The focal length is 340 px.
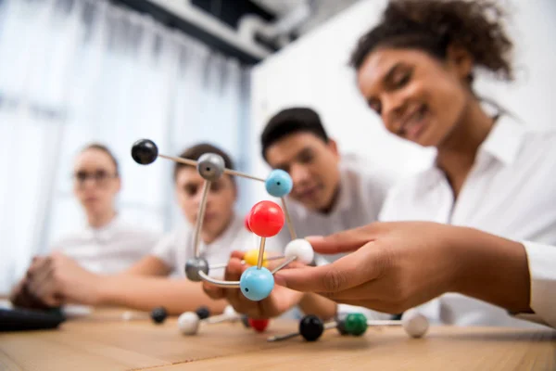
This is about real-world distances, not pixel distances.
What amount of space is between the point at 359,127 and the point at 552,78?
64cm

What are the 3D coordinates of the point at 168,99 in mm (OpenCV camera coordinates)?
(-635, -496, 1981)

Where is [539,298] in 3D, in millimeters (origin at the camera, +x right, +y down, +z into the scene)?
(289, 124, 378)

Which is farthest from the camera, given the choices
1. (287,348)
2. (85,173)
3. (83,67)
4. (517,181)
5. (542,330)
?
(83,67)

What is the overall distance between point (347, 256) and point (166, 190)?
1.72m

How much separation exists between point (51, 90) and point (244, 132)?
1100 mm

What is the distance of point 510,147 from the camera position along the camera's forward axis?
74 cm

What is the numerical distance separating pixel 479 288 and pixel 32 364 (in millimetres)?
463

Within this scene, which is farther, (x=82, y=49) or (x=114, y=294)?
(x=82, y=49)

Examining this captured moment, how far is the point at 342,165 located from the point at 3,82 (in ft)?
5.00

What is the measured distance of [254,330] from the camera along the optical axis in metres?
0.50

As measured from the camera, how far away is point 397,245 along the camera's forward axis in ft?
1.05

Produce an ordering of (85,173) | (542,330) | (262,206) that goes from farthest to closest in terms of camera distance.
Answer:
(85,173) > (542,330) > (262,206)

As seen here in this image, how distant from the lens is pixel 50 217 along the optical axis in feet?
5.10

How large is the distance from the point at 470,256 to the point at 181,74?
6.69 feet

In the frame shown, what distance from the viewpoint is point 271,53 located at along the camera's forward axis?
2.36 m

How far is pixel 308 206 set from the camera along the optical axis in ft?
3.33

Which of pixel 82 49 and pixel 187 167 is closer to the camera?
pixel 187 167

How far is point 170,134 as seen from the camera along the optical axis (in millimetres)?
1949

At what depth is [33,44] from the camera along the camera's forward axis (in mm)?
1607

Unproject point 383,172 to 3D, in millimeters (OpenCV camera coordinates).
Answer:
(364, -43, 1186)

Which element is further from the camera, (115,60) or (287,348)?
(115,60)

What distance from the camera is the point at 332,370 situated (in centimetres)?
26
